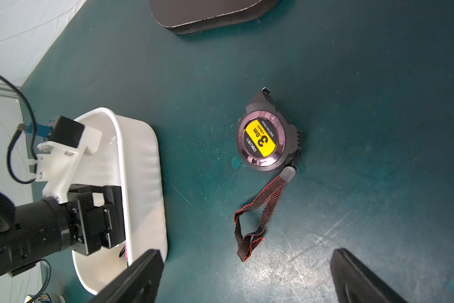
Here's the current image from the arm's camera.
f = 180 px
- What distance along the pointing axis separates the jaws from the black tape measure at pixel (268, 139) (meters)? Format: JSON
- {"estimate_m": 0.096}
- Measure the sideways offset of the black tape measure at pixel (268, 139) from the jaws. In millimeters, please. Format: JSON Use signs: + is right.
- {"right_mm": 23}
